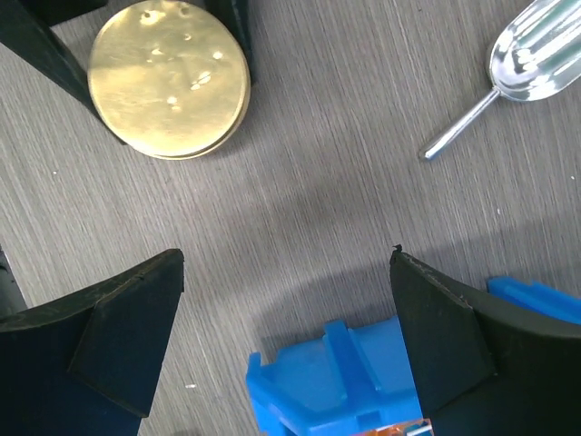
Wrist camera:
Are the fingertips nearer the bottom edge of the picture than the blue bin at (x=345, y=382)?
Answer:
No.
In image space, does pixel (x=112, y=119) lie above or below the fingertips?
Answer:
In the photo, pixel (x=112, y=119) is above the fingertips.
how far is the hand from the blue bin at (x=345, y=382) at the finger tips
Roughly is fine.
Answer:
It's 9 cm.
